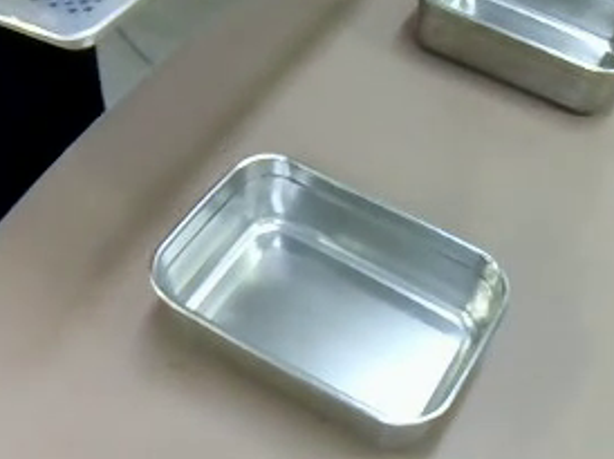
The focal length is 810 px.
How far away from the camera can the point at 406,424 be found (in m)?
0.403

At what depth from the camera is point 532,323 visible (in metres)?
0.499

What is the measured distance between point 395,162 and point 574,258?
0.475ft

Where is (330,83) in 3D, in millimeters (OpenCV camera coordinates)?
(17, -114, 630)

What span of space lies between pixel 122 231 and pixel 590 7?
1.450 ft

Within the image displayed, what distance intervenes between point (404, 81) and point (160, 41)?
153.3cm

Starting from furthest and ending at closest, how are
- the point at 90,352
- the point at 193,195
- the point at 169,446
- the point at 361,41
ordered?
the point at 361,41
the point at 193,195
the point at 90,352
the point at 169,446

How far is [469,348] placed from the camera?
18.55 inches

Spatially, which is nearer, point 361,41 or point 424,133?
point 424,133

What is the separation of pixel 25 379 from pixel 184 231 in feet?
0.428

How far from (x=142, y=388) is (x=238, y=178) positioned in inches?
5.53

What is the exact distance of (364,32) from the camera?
67.3cm

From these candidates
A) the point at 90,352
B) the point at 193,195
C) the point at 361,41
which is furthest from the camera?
the point at 361,41

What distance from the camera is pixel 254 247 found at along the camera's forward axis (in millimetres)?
528

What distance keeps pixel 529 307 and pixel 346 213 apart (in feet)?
0.434

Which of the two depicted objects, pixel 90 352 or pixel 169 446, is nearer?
pixel 169 446

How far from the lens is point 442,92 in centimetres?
63.0

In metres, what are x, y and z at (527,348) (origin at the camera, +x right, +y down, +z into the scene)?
(0.136, 0.073, 0.487)

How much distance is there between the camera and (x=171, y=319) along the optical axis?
19.39 inches

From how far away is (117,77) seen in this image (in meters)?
1.965

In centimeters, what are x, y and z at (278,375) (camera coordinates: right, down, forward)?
(-1.6, 7.8, 43.5)

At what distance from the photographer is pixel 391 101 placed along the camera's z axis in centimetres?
62.0

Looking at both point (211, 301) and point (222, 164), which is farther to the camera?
point (222, 164)
